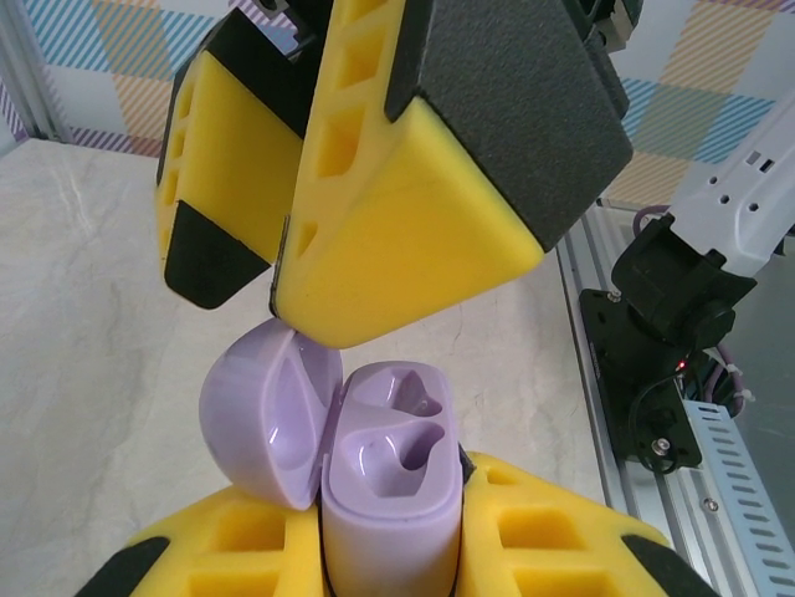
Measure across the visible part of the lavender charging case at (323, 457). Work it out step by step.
Physical size ≈ 3.4 cm
Endpoints: (214, 457), (457, 457)
Size in pixels = 457 − 214 = 243 px
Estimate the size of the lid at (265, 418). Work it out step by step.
Physical size ≈ 2.4 cm
Endpoints: (245, 489), (291, 329)
Size in pixels = √((291 − 245)² + (489 − 329)²) = 166 px
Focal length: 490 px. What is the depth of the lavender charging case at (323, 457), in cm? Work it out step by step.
Depth = focal length × physical size / size in pixels = 490 × 3.4 / 243 = 6.9 cm
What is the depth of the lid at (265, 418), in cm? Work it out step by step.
Depth = focal length × physical size / size in pixels = 490 × 2.4 / 166 = 7.1 cm
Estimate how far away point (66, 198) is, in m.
0.57
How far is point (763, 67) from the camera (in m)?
0.56
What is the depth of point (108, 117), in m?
0.70
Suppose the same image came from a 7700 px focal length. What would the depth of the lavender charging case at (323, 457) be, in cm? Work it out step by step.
Depth = focal length × physical size / size in pixels = 7700 × 3.4 / 243 = 107.7 cm
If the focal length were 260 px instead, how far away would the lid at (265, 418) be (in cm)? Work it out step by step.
Depth = focal length × physical size / size in pixels = 260 × 2.4 / 166 = 3.8 cm
